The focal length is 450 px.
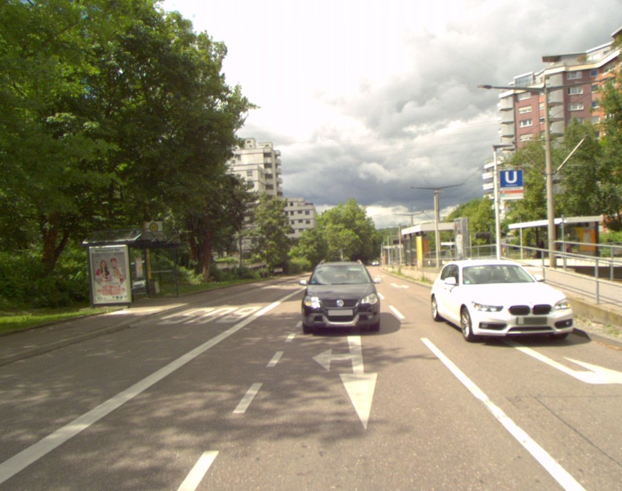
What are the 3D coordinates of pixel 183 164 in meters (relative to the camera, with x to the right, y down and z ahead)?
(-6.02, -3.78, 22.27)

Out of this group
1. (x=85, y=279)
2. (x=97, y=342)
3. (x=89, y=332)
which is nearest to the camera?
(x=97, y=342)

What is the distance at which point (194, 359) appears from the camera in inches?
313

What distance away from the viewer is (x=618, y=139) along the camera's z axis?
50.0 m

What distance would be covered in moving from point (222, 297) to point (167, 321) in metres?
6.72

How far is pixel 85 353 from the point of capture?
911cm

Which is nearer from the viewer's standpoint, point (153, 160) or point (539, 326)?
point (539, 326)

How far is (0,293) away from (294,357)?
50.9 feet

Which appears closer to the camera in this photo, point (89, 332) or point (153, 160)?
point (89, 332)

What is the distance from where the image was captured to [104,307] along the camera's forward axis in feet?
52.7

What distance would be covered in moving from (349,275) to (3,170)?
7.13 meters

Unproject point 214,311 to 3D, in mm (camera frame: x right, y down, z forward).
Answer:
(-3305, 2339, 15791)

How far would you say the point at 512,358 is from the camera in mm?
6899

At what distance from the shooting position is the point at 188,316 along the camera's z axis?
48.7 feet

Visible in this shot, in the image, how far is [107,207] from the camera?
23.8 metres

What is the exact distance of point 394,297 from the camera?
58.7 feet

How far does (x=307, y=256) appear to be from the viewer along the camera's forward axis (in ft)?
247

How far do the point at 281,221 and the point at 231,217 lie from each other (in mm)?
16249

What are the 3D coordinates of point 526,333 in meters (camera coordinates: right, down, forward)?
(3.42, 1.40, 6.93)

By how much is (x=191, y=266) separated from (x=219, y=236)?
29.2ft

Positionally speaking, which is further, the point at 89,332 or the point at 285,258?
the point at 285,258

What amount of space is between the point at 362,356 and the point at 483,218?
7568 cm

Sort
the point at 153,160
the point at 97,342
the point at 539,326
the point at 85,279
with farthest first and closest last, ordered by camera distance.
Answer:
the point at 85,279
the point at 153,160
the point at 97,342
the point at 539,326
